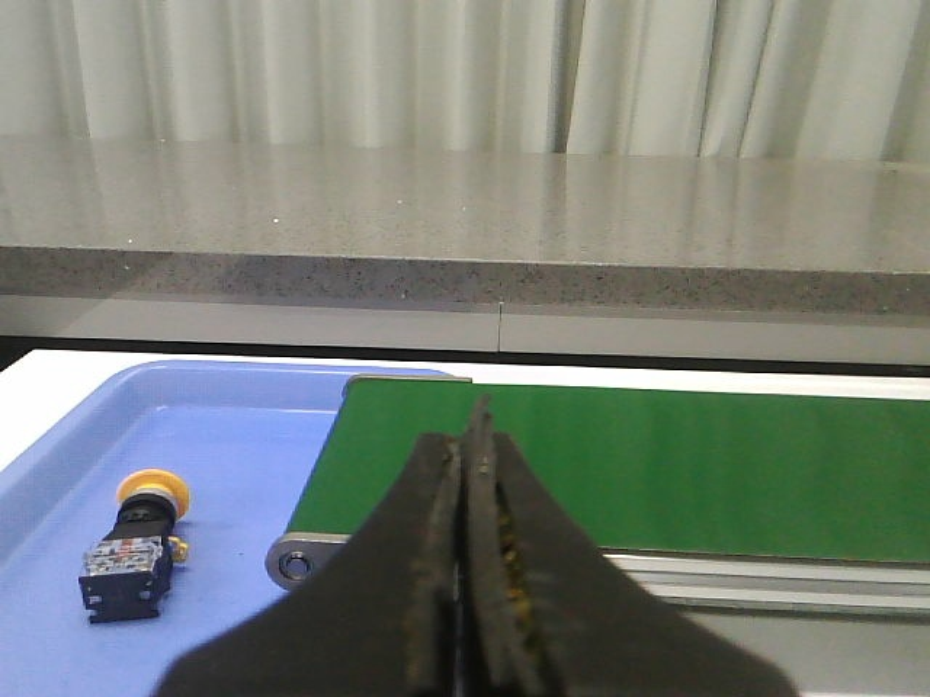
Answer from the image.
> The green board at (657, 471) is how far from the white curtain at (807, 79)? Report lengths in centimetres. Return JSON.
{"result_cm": 98.7}
